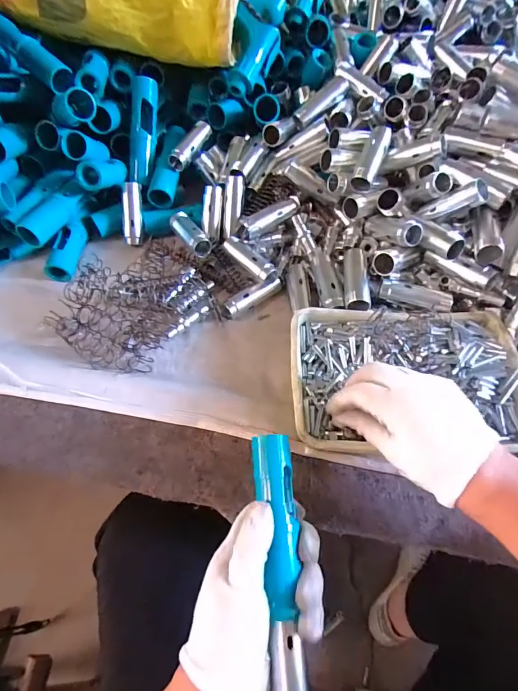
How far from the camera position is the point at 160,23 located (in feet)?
1.402

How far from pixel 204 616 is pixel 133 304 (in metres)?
0.276

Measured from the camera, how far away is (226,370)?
380mm

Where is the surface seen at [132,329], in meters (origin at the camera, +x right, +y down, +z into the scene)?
(-0.127, -0.016, 0.390)

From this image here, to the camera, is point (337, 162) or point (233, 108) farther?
point (233, 108)

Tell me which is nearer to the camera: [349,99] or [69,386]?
[69,386]

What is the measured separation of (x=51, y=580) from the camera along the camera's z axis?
1.065 m

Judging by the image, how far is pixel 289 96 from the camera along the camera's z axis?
0.504 meters

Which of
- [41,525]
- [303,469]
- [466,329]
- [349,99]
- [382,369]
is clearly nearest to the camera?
[382,369]

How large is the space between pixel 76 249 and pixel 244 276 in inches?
7.87

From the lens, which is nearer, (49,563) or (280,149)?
(280,149)

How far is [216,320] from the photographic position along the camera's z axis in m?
0.418

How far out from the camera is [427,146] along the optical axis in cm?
39.6

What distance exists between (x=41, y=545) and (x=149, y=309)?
1006 millimetres

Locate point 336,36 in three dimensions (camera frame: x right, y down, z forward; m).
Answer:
(0.098, -0.388, 0.487)

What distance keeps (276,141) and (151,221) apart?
0.575 ft

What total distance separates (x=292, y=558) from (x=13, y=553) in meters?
1.098

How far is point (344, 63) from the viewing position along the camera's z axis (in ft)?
1.503

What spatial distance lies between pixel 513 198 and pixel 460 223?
0.185 feet

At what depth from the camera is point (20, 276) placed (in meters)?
0.444

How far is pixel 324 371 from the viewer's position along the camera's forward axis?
35.8cm

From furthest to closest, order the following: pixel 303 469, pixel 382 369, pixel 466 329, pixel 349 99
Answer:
pixel 349 99 > pixel 466 329 > pixel 303 469 > pixel 382 369

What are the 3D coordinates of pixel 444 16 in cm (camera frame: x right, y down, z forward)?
(26.2, -46.4, 54.8)
